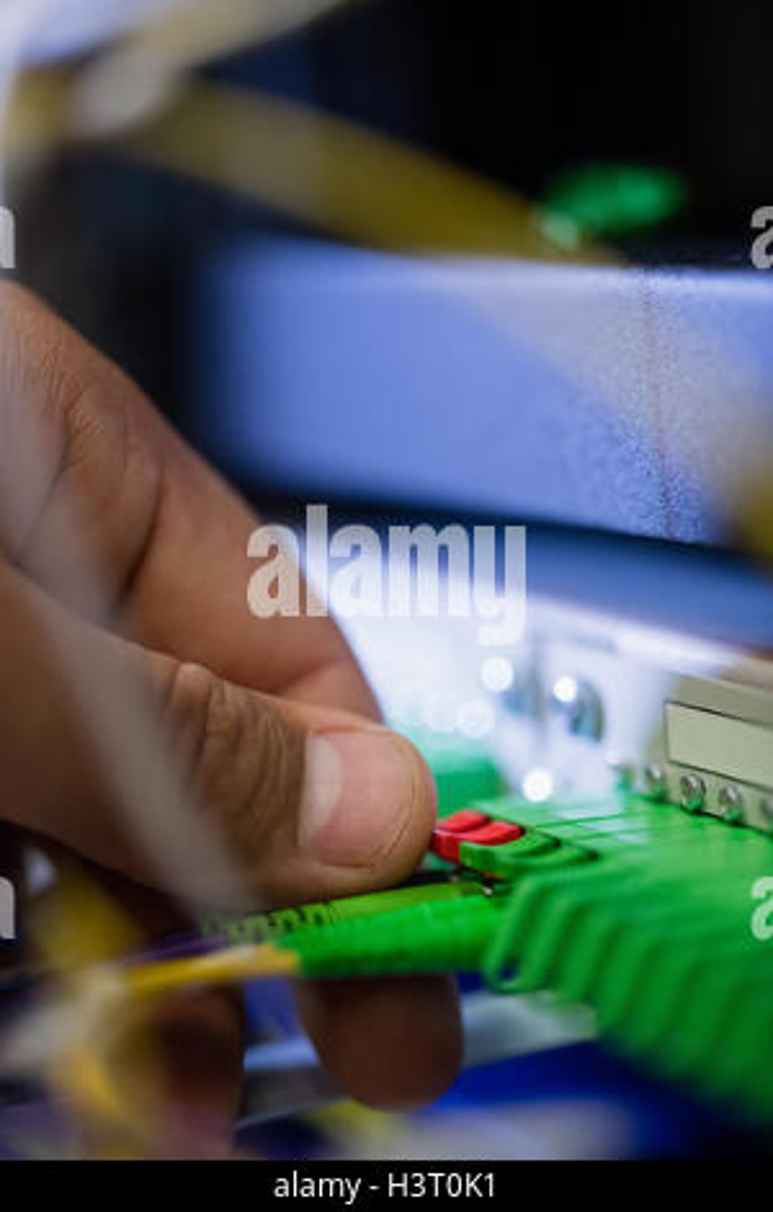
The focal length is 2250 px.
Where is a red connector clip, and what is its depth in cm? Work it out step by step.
Pixel: (470, 831)
Edge pixels: (431, 841), (519, 826)
Size in pixels = √((519 − 431)² + (841 − 826)²) = 89 px
Real size ≈ 1.1 cm
Depth = focal length × real size ÷ size in pixels = 2250 × 1.1 ÷ 89 = 27.8 cm
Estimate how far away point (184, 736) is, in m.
0.278
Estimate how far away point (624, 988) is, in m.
0.246
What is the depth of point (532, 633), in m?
0.302
